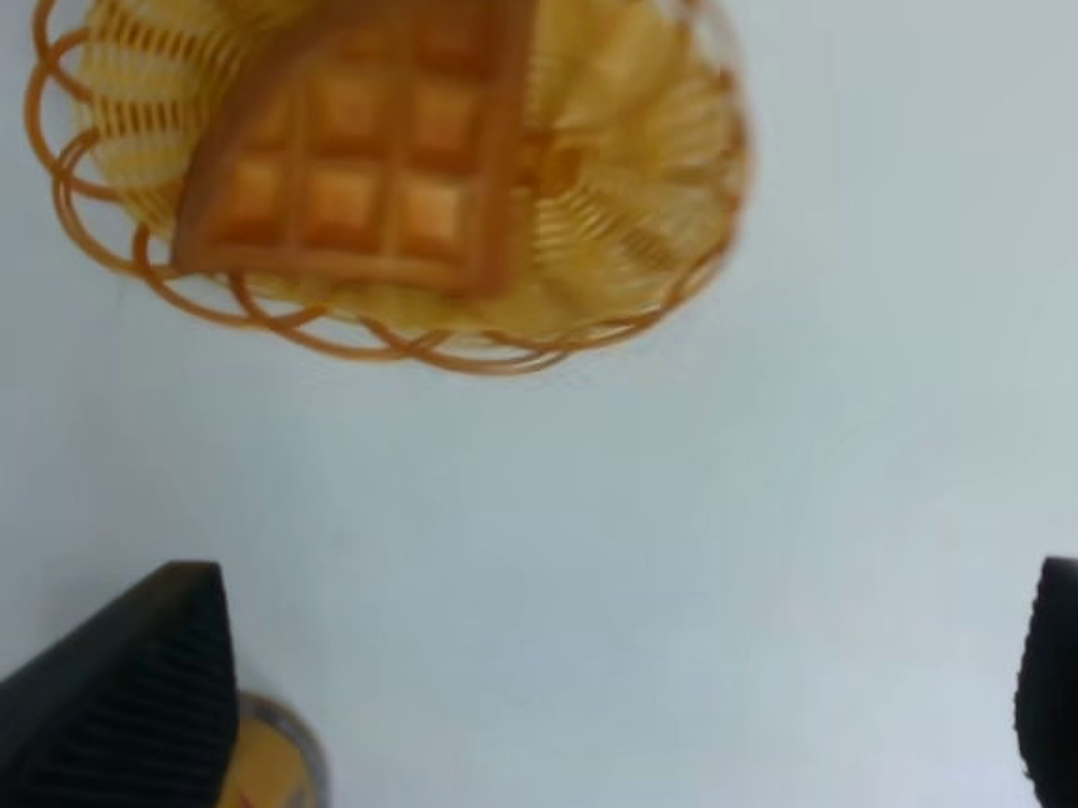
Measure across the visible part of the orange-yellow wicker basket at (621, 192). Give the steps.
Real span ~ 20.1 cm
Opposite edges: (32, 142), (747, 142)
Span in the image = 747 - 32 = 715 px
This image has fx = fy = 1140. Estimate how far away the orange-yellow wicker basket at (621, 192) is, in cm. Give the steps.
Depth = focal length * real span / span in the image = 1140 * 20.1 / 715 = 32.0 cm
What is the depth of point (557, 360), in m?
0.334
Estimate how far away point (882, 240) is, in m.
0.332
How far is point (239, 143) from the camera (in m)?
0.271
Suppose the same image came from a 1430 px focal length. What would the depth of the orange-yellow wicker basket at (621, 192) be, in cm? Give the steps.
Depth = focal length * real span / span in the image = 1430 * 20.1 / 715 = 40.2 cm
